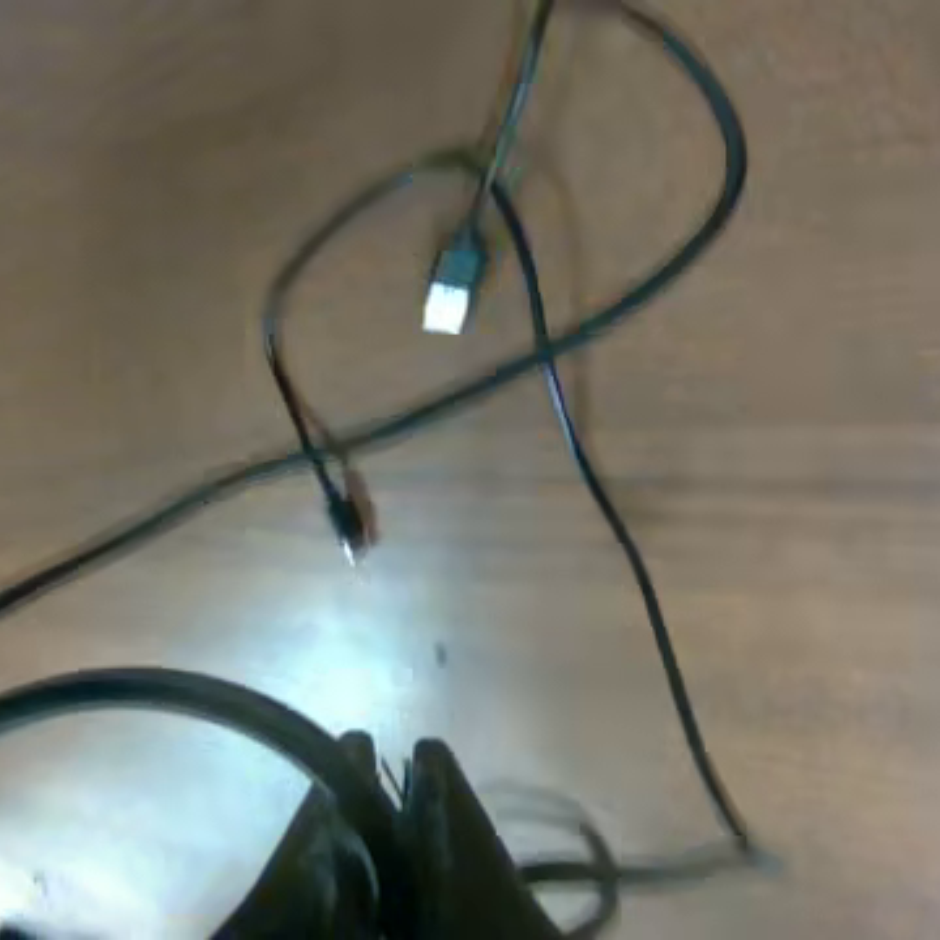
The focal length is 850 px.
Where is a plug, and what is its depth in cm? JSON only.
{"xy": [460, 262], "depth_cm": 26.3}
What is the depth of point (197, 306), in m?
0.336
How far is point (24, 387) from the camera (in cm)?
42.1
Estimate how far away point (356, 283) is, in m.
0.289
